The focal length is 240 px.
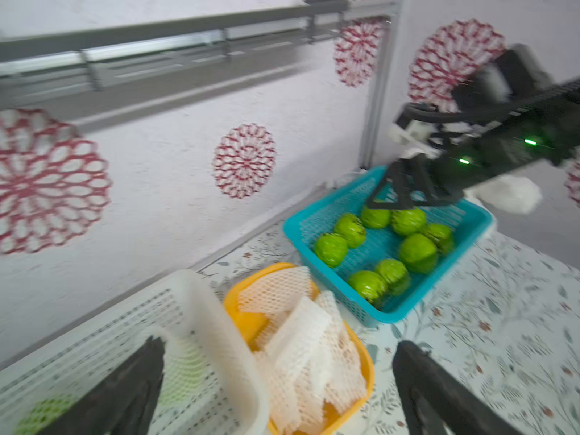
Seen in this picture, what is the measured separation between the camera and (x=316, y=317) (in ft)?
1.161

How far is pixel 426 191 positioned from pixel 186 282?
38.3 cm

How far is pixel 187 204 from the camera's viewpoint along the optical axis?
0.493 meters

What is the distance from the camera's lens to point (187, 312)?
0.431 m

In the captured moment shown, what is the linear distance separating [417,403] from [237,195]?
20.61 inches

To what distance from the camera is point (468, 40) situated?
52.9 centimetres

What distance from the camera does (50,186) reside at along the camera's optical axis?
1.113 feet

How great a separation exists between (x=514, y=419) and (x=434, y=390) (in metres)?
0.436

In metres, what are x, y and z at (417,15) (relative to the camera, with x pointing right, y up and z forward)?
(0.295, 0.440, 0.569)

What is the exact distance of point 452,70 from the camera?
1.878 ft

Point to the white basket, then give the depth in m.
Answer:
(214, 324), 0.361 m

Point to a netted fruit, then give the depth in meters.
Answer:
(184,372), 0.325 meters

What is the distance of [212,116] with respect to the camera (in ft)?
1.469

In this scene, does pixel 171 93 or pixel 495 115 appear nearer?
pixel 495 115

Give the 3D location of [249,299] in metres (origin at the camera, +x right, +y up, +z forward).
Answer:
(-0.072, -0.135, 0.427)

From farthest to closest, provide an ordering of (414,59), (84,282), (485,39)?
(414,59) > (485,39) > (84,282)

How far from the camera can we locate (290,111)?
0.559 metres

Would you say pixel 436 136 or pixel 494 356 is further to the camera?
pixel 494 356

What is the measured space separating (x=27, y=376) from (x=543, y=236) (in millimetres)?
982
